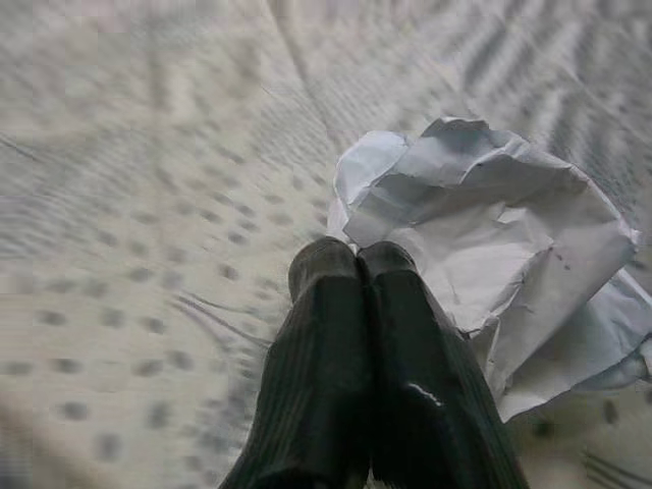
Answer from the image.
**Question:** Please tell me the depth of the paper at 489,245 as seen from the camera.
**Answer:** ~0.112 metres

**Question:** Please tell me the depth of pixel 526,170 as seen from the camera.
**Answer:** ~0.104 metres

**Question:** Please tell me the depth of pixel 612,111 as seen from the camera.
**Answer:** ~0.243 metres

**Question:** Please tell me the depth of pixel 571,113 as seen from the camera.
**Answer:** ~0.239 metres

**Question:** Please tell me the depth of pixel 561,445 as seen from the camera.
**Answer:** ~0.121 metres

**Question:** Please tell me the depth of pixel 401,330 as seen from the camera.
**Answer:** ~0.064 metres

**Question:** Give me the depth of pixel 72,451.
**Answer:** ~0.118 metres

